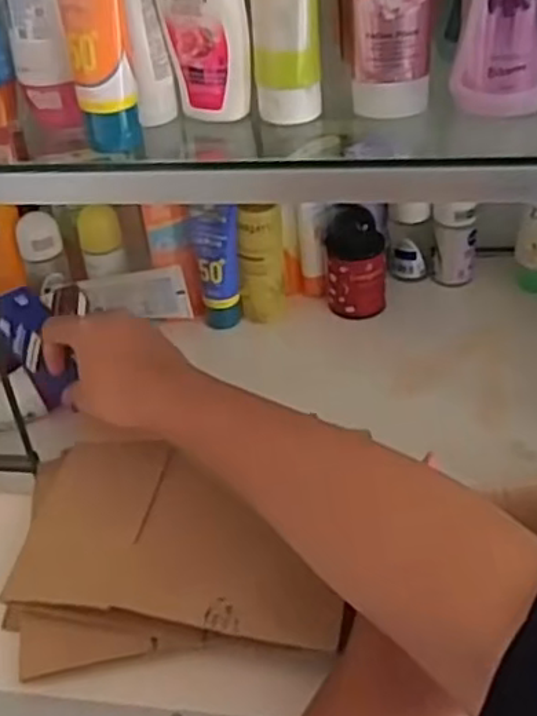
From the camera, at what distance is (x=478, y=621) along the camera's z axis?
0.323m

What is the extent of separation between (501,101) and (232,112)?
6.18 inches

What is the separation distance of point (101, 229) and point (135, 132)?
271 mm

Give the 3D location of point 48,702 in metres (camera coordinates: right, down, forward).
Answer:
(-0.124, 0.192, 0.474)

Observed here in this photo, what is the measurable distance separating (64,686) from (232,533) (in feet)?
0.411

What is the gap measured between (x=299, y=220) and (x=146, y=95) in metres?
0.278

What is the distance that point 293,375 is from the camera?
32.02 inches

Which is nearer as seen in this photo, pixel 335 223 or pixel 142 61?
pixel 142 61

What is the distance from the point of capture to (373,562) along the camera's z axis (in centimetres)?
35.7

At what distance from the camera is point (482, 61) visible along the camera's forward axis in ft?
1.444

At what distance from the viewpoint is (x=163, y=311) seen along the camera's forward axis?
713 mm

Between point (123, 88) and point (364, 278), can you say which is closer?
point (123, 88)

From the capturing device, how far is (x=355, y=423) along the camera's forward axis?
813 mm

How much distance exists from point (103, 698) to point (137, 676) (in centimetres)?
2.1

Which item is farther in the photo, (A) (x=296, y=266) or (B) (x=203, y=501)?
(A) (x=296, y=266)

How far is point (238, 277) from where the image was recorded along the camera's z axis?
713mm

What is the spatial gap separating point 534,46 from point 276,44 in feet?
0.469

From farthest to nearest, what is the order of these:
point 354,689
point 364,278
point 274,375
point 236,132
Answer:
point 274,375
point 364,278
point 236,132
point 354,689

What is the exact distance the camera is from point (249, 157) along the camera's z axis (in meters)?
0.495

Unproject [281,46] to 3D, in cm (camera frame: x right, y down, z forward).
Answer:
(0.8, -17.8, 44.3)

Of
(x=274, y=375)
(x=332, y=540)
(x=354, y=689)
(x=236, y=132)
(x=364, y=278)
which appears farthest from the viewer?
(x=274, y=375)

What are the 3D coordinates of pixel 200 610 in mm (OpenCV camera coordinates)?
(-38, 138, 462)

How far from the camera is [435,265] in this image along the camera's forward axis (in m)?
0.754
